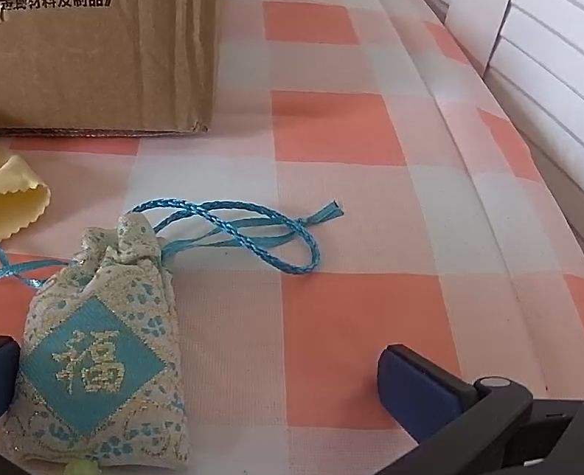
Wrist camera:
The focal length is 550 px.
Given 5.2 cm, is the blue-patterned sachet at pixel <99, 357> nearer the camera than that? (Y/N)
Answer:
N
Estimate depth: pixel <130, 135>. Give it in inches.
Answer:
8.4 in
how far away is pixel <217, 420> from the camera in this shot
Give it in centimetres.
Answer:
13.9 cm
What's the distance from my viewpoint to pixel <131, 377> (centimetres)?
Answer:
12.6 cm
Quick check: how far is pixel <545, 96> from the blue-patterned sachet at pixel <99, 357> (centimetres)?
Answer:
30.9 cm
